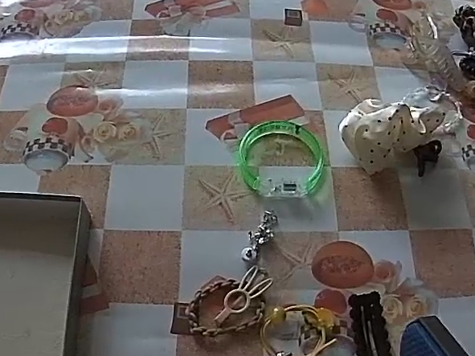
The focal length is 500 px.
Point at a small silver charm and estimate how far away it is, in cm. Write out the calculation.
Location: (267, 227)
Edges: (244, 260), (275, 214)
Size in the image = sqrt((275 - 244)^2 + (260 - 214)^2) = 55 px
Actual size: about 4.8 cm
Depth = focal length * actual size / size in the image = 500 * 4.8 / 55 = 43.6 cm
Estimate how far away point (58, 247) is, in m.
0.409
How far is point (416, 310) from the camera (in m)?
0.375
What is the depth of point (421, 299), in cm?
38.0
